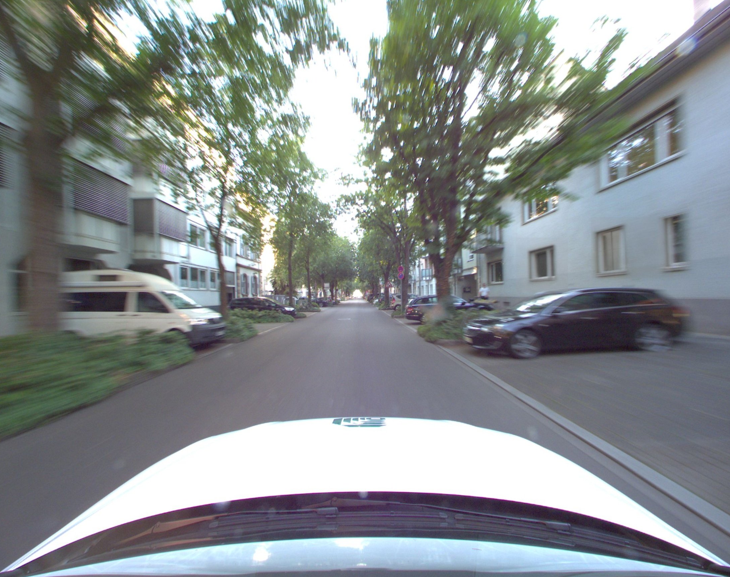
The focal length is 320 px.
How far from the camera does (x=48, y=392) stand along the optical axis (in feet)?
14.1

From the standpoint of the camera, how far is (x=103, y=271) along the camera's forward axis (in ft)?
30.6

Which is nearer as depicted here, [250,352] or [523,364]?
[523,364]

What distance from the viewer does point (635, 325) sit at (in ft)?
23.7

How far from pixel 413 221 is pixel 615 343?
7.68m

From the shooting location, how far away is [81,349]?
19.6 ft

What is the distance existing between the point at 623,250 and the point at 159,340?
1629 cm

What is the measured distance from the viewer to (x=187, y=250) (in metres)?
20.6

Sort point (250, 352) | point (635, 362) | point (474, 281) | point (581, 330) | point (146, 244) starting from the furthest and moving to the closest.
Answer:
1. point (474, 281)
2. point (146, 244)
3. point (250, 352)
4. point (581, 330)
5. point (635, 362)

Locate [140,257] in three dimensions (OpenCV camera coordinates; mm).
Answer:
(-10874, -1455, 15307)

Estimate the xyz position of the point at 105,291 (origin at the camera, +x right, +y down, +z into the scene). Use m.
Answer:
(-7.56, 0.10, 9.14)

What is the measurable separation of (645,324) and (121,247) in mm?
19131

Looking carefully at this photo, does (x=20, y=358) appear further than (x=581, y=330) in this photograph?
No

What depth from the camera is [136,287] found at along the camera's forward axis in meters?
9.17

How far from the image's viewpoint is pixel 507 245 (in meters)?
19.7

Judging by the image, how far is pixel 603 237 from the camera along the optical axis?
12.3 m

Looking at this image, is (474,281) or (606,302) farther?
(474,281)

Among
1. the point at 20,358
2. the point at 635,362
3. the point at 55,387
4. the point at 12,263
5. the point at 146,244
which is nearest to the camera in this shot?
the point at 55,387

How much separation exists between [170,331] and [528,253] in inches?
660

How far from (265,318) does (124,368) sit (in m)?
14.2

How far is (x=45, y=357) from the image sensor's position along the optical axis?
4967mm

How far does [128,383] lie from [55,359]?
3.66 ft

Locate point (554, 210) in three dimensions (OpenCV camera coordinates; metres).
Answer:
(8.56, -3.47, 15.05)
